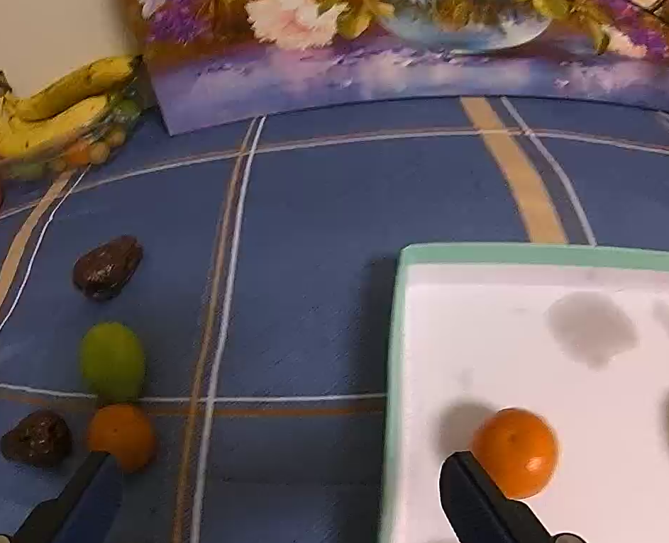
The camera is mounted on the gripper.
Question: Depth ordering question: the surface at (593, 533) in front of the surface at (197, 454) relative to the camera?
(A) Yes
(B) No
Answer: A

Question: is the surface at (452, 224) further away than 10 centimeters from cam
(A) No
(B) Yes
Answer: B

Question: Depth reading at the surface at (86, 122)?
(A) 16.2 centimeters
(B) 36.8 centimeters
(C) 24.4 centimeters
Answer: B

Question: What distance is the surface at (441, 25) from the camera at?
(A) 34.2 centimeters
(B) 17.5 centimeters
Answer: A

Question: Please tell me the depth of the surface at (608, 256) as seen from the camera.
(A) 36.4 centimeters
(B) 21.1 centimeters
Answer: B

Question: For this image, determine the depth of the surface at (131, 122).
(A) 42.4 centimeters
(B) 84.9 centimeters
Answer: A

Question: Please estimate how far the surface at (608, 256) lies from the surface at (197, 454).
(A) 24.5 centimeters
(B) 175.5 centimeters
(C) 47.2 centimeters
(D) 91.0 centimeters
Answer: A

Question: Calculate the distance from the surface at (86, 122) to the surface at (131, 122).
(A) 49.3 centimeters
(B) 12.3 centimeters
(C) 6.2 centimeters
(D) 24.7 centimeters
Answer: C

